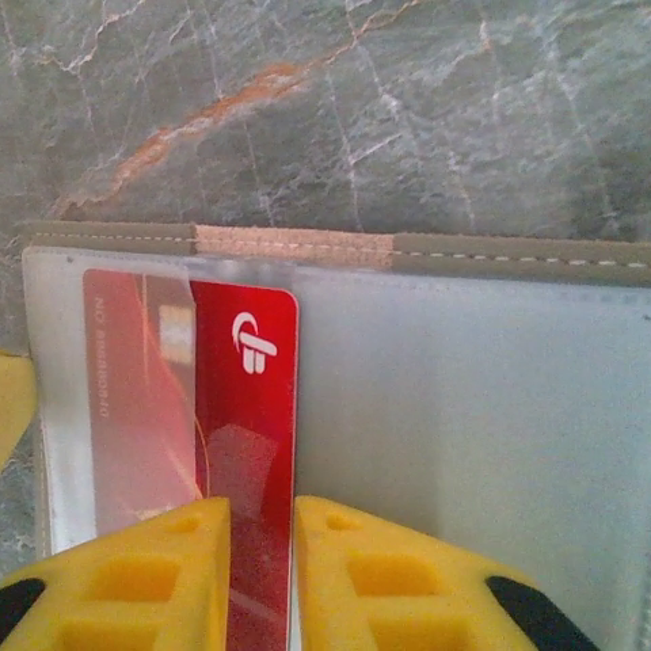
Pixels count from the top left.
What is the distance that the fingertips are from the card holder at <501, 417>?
1.7 inches.

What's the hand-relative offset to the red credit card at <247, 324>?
0.1 inches left, 1.2 inches up and 0.6 inches forward.

